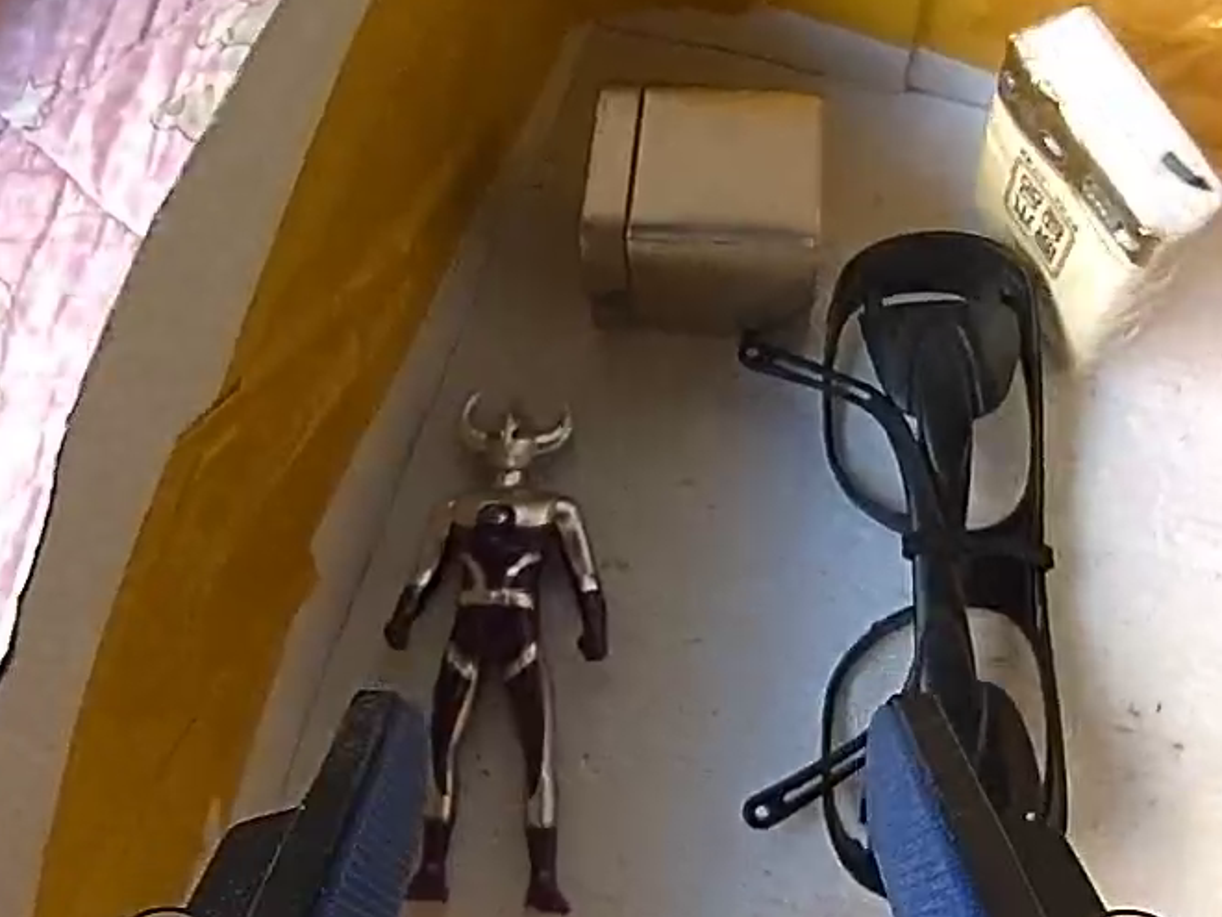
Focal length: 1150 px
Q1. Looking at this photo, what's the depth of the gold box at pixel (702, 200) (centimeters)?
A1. 24.0 centimeters from the camera.

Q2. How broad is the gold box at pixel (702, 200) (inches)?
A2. Looks like 2.1 inches.

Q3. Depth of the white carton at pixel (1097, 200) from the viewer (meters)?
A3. The depth is 0.216 meters.

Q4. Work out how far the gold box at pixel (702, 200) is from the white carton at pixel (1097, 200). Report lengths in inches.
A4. Somewhere around 3.3 inches.

